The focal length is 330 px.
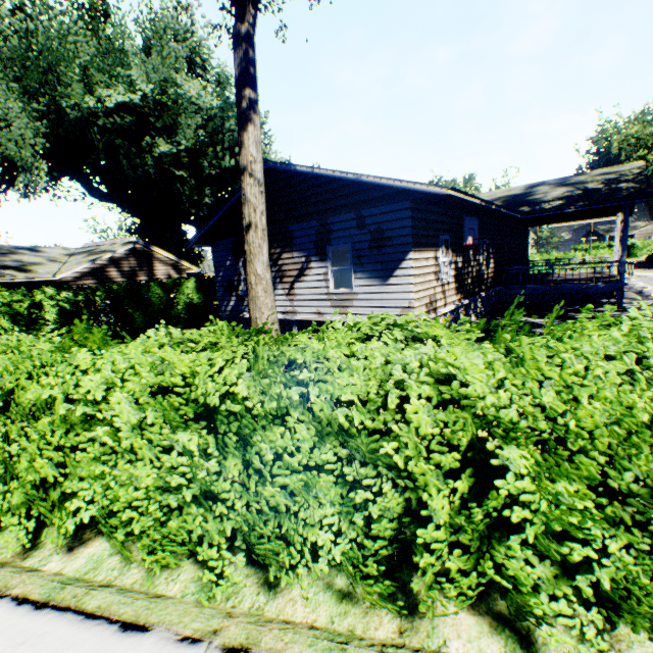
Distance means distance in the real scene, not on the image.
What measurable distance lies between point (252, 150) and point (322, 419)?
783 cm

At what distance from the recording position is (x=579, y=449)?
88.0 inches

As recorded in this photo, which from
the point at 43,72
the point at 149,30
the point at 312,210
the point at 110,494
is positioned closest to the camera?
the point at 110,494

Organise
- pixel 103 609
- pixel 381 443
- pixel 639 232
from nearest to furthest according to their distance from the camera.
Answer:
1. pixel 381 443
2. pixel 103 609
3. pixel 639 232

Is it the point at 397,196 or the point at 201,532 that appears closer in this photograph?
the point at 201,532

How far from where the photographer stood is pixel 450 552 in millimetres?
3197

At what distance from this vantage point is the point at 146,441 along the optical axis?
9.61ft

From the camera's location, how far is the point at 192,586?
121 inches

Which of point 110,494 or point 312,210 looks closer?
point 110,494

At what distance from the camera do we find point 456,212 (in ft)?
39.5

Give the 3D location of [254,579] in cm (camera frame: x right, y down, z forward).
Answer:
(-68, 240, 310)

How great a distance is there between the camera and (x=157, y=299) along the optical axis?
697 inches

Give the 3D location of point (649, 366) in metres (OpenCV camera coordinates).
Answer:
(1.91, 0.24, 1.93)

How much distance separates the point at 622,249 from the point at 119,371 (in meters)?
18.5

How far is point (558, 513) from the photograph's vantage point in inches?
82.3

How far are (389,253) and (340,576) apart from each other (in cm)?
832

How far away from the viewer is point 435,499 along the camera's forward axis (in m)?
2.25

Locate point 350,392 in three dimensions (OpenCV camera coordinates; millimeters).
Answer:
(177, 485, 2408)

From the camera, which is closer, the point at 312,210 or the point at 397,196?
the point at 397,196

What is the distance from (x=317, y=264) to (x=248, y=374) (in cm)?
938

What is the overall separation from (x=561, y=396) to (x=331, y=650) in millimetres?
2410

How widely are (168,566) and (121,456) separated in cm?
123

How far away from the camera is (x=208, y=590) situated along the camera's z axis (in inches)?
119
